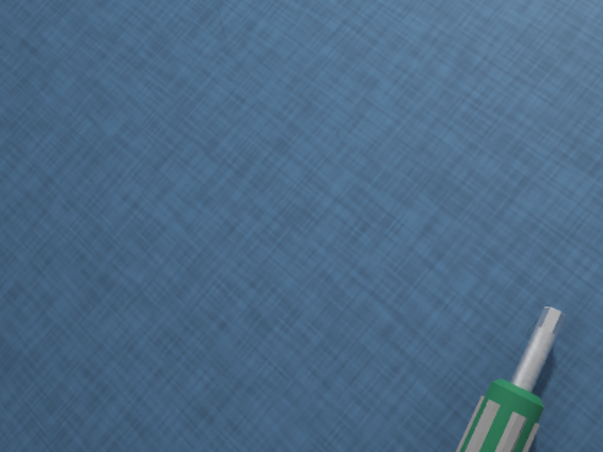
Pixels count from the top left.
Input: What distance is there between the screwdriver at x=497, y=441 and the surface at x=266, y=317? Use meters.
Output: around 0.127 m
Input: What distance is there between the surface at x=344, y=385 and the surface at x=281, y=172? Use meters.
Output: around 0.115 m
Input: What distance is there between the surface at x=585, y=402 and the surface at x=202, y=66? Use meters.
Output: around 0.268 m
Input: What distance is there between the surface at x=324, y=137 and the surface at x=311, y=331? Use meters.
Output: around 0.102 m
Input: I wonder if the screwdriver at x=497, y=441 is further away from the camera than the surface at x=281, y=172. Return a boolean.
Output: false
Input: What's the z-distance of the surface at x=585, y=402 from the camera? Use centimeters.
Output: around 26.1 cm
